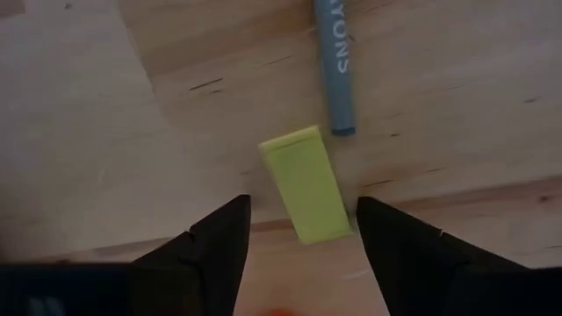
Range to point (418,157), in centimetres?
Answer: Depth: 10.2 centimetres.
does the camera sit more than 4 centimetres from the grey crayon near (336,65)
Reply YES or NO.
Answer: YES.
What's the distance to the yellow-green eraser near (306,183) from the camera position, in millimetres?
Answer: Roughly 101 millimetres from the viewpoint.
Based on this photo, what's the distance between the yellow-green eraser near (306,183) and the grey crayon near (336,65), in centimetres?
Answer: Straight line: 4.1 centimetres.
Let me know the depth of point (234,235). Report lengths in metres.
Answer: It's 0.081 metres away.
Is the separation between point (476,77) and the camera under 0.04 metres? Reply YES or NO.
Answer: NO.
